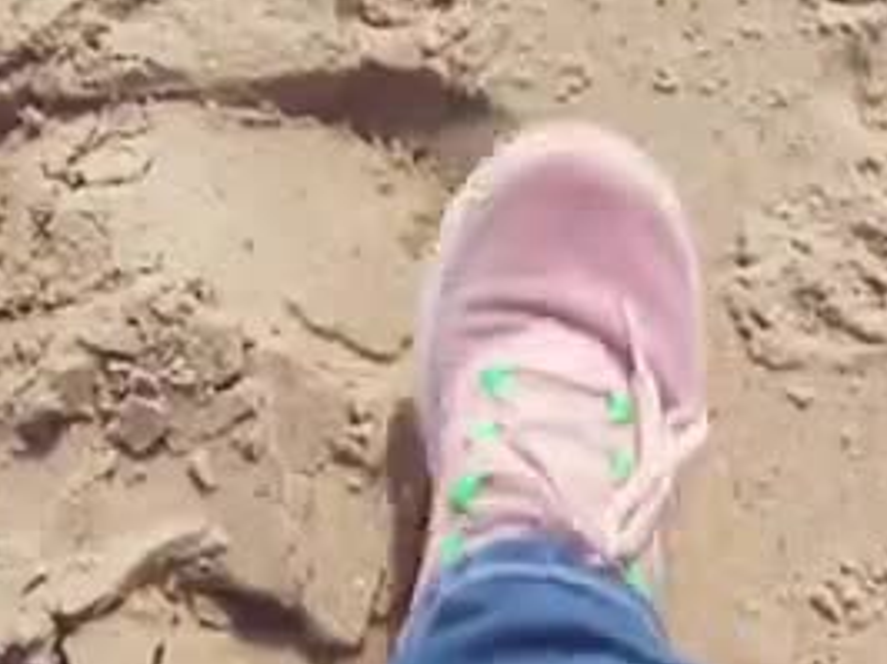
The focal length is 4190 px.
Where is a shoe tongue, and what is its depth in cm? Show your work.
Position in the image: (545, 428)
Edges: (531, 325), (555, 528)
Span in the image = √((555 - 531)² + (528 - 325)²) = 204 px
Actual span ≈ 7.3 cm
Depth = focal length · actual span / span in the image = 4190 · 7.3 / 204 = 149.9 cm
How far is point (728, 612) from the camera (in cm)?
150.2
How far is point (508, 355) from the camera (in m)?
1.506
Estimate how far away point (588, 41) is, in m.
1.529
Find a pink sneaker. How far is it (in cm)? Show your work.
Position in the image: (561, 355)
Edges: (548, 532), (575, 125)
Span in the image = √((575 - 548)² + (532 - 125)²) = 408 px
Actual span ≈ 14.6 cm
Depth = focal length · actual span / span in the image = 4190 · 14.6 / 408 = 149.9 cm
